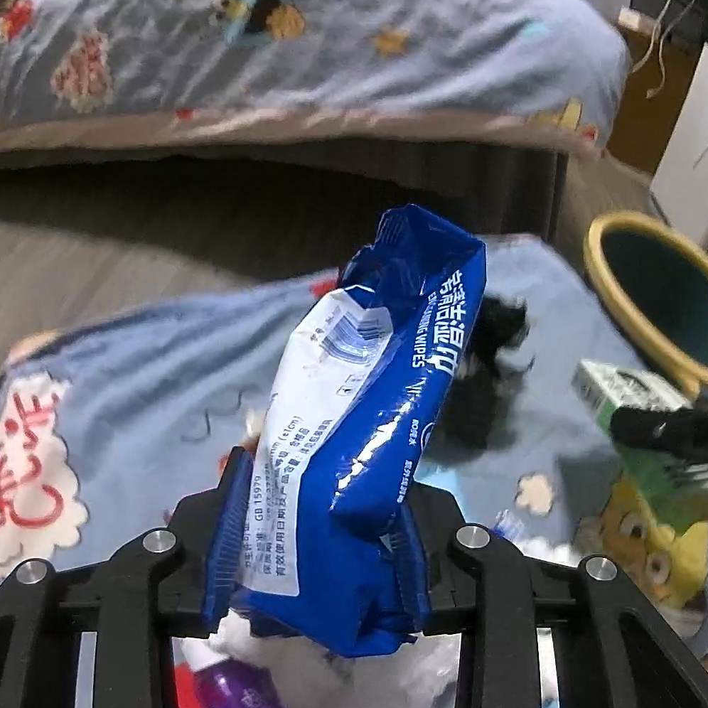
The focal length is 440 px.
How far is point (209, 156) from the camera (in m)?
0.667
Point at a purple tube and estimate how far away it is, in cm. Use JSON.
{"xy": [237, 692], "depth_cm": 15.7}
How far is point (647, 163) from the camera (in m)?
1.123
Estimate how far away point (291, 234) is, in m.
0.768
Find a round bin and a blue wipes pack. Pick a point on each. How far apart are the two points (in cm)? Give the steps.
Round bin: pixel (667, 294), depth ≈ 45.0 cm
Blue wipes pack: pixel (367, 368), depth ≈ 11.4 cm
Offset across the image ≈ 46.4 cm
Depth offset = 45.0 − 11.4 = 33.6 cm
Total distance = √(offset across the image² + depth offset²) = √(46.4² + 33.6²) = 57.3 cm
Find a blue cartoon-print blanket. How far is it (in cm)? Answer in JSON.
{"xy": [303, 31], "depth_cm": 47.8}
